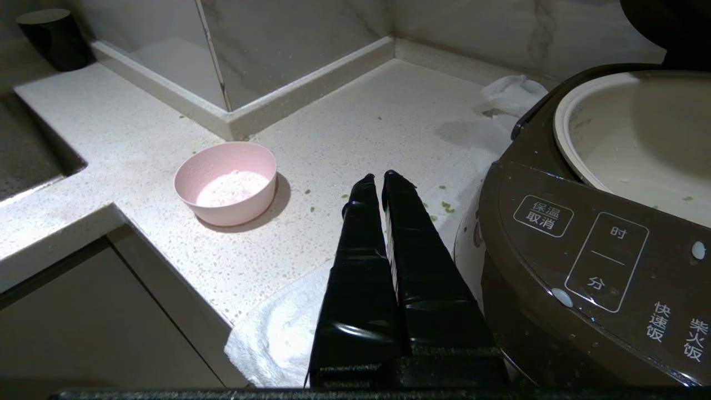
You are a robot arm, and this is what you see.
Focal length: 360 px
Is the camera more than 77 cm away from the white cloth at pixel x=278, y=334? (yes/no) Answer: No.
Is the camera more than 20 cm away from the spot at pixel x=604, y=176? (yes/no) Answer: Yes.
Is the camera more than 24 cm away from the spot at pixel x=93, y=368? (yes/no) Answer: Yes.
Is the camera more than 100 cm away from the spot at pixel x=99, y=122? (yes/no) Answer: No.
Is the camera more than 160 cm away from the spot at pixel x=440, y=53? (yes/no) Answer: No.
